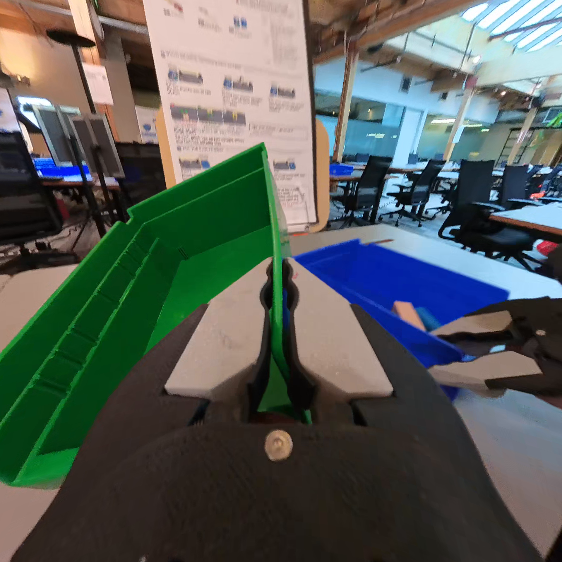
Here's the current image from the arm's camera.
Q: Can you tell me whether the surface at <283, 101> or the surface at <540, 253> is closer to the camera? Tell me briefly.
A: Closer: the surface at <283, 101>
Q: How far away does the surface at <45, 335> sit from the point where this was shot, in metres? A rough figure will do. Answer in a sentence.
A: Its depth is about 0.18m.
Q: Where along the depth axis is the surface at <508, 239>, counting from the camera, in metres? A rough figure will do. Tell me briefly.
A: Looks like 1.88m.
